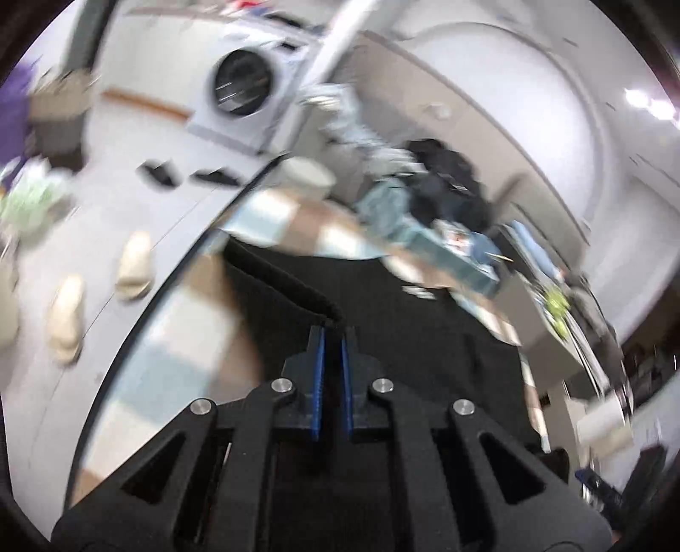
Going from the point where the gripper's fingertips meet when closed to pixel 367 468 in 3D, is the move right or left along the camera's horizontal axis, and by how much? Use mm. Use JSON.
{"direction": "right", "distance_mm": 31}

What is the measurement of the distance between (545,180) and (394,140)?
2.00 metres

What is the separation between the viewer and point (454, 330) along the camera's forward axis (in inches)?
14.73

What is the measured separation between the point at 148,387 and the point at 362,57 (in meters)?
1.97

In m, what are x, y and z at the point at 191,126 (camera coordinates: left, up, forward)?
(1.021, 1.062, 1.525)

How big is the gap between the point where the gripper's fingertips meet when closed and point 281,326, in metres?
0.13

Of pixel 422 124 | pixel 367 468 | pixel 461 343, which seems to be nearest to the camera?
pixel 367 468

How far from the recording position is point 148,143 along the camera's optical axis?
1175mm

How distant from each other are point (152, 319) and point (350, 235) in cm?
34.5

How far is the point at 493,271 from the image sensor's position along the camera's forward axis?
1.14 meters

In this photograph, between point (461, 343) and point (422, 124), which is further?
point (422, 124)

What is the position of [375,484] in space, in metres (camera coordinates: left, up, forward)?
(-0.037, -0.175, 0.156)

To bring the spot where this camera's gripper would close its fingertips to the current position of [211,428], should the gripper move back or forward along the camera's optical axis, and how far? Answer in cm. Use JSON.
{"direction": "back", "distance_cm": 7.3}

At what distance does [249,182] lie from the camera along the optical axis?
1.38 metres

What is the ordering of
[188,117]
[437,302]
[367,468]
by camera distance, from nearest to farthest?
[367,468] < [437,302] < [188,117]

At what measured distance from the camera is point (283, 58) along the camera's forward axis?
124.4cm

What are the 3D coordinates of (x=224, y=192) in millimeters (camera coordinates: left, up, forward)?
(529, 383, 1195)

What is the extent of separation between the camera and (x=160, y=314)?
0.641 feet

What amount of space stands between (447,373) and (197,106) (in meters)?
2.06

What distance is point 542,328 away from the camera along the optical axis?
0.64 m

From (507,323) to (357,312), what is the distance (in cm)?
51.5

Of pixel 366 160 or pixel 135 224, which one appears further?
pixel 366 160

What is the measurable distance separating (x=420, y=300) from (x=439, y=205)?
0.90 meters

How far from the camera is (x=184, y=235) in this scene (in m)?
0.88

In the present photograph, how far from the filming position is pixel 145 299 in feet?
2.07

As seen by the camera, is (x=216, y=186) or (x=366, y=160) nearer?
(x=216, y=186)

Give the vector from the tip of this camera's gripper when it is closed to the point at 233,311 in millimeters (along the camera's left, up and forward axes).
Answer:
(93, -6, 108)
